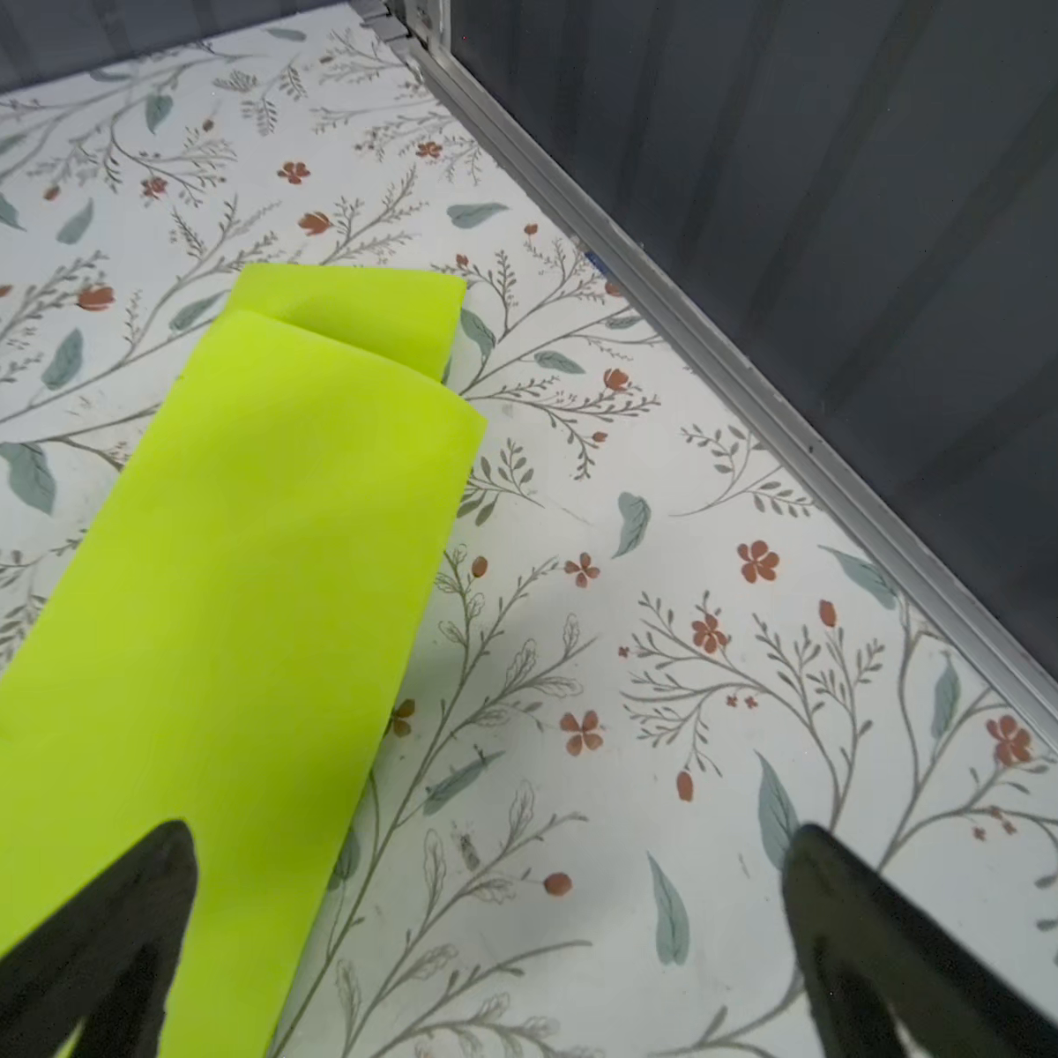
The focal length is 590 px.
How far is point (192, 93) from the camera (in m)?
0.353
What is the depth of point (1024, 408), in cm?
23.4
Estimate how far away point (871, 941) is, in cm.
7.4
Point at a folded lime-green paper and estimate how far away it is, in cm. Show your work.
Pixel: (240, 595)
Opposite edges: (36, 623), (351, 820)
Apparent span = √((351 − 36)² + (820 − 623)²) = 372 px
Actual span ≈ 11.7 cm
Depth = focal length × actual span / apparent span = 590 × 11.7 / 372 = 18.6 cm
